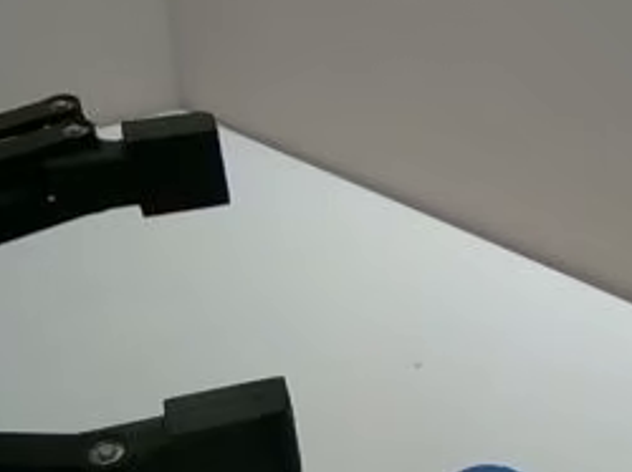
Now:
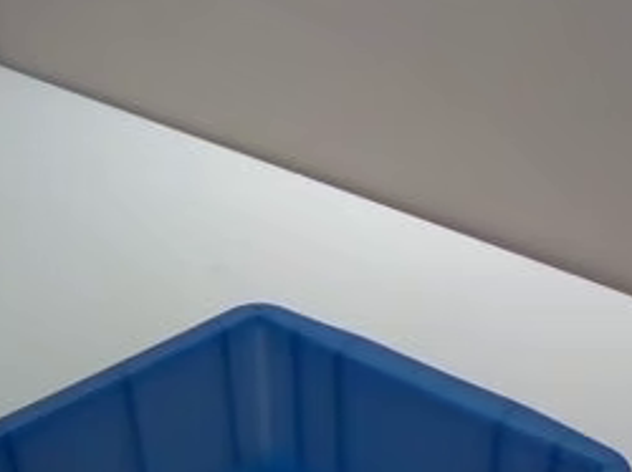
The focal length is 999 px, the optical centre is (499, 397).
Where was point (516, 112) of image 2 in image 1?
out of view
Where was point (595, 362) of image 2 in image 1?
out of view
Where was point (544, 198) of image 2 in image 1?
out of view
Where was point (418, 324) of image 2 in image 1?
out of view
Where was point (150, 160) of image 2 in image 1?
[340, 227]
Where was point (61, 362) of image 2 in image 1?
out of view
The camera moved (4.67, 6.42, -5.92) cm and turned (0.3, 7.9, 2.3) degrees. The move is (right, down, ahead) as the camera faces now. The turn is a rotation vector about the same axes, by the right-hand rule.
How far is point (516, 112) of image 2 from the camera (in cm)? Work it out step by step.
In image 1: out of view, so can't triangulate
Depth ≈ 58.4 cm
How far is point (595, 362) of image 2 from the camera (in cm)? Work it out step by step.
In image 1: out of view, so can't triangulate
Depth ≈ 52.1 cm
